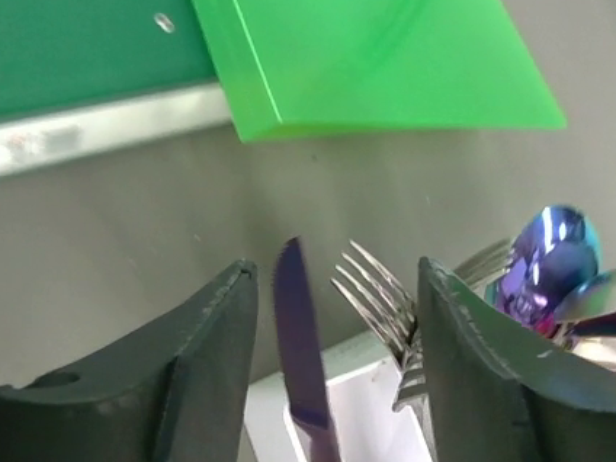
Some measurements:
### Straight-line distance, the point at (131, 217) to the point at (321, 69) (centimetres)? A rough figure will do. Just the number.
13

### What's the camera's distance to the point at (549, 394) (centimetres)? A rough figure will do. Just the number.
6

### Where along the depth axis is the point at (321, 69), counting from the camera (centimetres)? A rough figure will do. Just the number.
26

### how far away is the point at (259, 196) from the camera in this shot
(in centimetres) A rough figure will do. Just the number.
34

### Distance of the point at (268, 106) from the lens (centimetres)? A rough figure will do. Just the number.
23

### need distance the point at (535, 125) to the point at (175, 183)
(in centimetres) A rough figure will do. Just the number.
22

